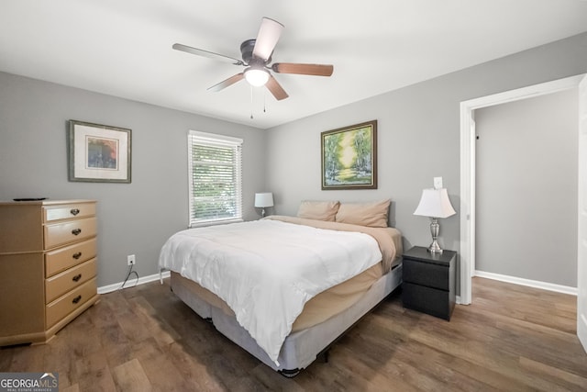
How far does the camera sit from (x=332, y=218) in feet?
11.2

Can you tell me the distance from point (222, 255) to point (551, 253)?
372cm

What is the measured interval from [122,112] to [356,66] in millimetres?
2958

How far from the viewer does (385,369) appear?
5.27 feet

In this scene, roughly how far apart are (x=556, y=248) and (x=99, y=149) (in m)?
5.58

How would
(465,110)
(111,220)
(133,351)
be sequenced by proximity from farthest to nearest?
(111,220) > (465,110) > (133,351)

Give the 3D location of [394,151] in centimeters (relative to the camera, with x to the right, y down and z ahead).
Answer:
(129, -56, 302)

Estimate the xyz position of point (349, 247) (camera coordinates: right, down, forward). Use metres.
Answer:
(0.48, 0.44, 2.01)

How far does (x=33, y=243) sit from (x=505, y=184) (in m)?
5.08

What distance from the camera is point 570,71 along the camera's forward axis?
6.42ft

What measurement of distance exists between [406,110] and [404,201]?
1.11 m

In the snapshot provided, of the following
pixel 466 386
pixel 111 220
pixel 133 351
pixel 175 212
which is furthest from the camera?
pixel 175 212

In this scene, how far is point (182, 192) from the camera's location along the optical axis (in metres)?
3.63

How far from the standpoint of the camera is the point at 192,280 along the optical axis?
2088 mm

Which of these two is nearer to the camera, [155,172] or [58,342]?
[58,342]

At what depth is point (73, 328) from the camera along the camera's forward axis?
83.8 inches

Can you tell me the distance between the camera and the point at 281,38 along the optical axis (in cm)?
191

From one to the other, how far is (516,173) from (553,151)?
386mm

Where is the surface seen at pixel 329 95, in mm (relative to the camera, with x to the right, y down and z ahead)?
(478, -1331, 3117)

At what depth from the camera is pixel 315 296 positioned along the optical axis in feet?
5.13

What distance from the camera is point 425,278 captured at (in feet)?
7.50

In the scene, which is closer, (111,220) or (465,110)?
(465,110)

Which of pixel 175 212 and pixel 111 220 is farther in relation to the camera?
pixel 175 212
